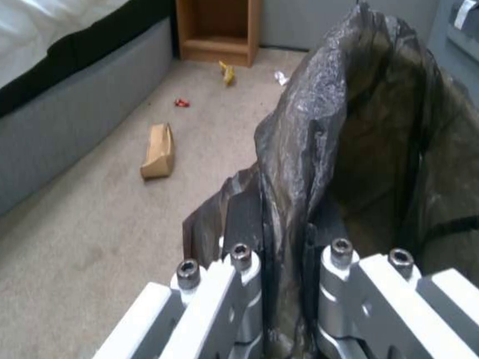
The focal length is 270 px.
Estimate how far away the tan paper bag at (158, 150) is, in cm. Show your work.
Real size ≈ 17.7 cm
Endpoints: (155, 178), (162, 123)
Size in pixels = √((162 − 155)² + (178 − 123)²) = 55 px
Distance = focal length × real size / size in pixels = 270 × 17.7 / 55 = 86.9 cm
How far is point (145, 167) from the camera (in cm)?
81.3
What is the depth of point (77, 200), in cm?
76.6
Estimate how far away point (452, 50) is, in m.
1.238
